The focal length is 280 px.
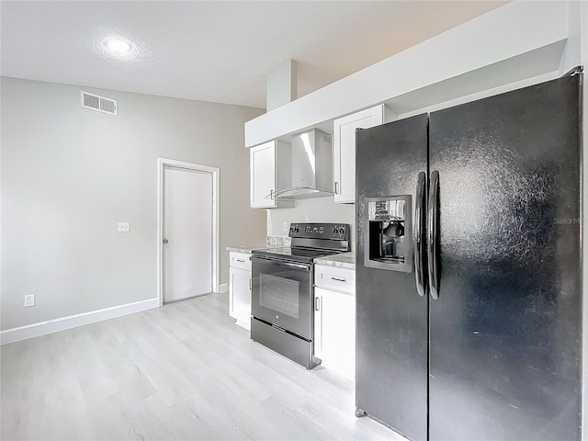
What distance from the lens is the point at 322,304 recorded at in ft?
7.14

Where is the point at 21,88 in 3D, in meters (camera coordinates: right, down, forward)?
(-2.78, -1.35, 2.83)

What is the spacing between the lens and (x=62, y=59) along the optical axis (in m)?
2.58

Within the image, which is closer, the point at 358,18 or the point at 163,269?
the point at 358,18

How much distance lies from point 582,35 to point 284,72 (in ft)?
7.84

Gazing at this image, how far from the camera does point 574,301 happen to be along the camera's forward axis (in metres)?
1.05

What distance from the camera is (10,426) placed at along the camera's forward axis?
1646 mm

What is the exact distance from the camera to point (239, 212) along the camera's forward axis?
15.7ft

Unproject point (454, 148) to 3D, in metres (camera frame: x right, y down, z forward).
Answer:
(0.76, -0.34, 1.32)

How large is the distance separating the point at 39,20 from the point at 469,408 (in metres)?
3.66

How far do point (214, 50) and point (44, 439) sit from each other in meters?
3.09

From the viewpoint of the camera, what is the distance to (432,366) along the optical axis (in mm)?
1377

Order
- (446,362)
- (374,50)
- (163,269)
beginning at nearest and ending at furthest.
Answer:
1. (446,362)
2. (374,50)
3. (163,269)

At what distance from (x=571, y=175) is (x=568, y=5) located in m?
1.00

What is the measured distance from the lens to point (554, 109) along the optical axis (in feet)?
3.56

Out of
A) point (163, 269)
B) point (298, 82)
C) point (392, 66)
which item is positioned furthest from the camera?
point (163, 269)

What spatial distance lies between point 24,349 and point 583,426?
157 inches

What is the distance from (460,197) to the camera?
130cm

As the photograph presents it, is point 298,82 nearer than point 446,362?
No

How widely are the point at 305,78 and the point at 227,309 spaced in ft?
10.2

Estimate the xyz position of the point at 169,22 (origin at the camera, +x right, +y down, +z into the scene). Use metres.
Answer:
(-0.98, -1.55, 2.18)

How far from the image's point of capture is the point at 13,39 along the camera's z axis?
2.26 m
